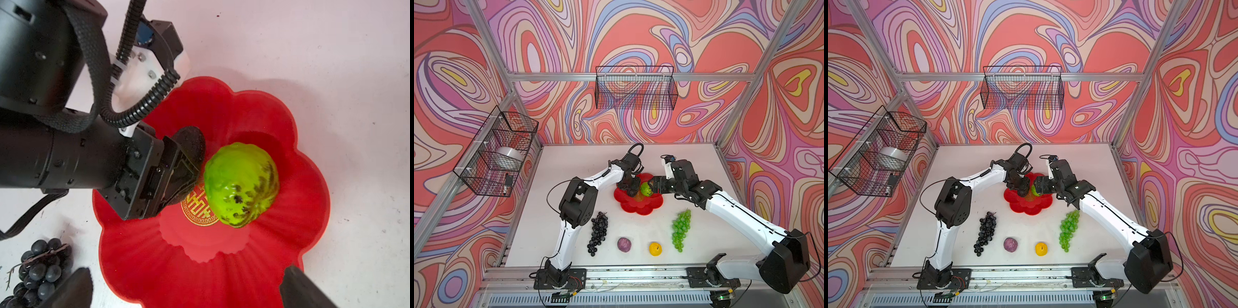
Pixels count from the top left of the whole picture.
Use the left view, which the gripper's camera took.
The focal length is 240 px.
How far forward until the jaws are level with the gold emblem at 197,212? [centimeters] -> 16.4cm.
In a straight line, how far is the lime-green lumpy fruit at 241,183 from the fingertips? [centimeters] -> 13.1cm.
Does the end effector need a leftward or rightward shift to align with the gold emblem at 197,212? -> Right.
